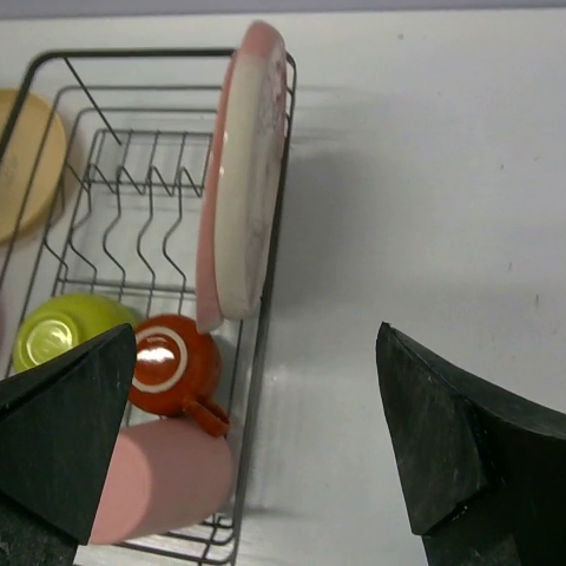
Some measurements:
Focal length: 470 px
Should someone behind the camera, looking the same way, grab the salmon-pink cup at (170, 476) with their right or left hand to avoid reaching across their body? left
If the wrist camera were remounted upside down, on which side of the gripper would the salmon-pink cup show up in its photos, right or left? right
Would the centre of the photo get closer to the dish rack at (117, 235) if the dish rack at (117, 235) were nudged slightly leftward? no
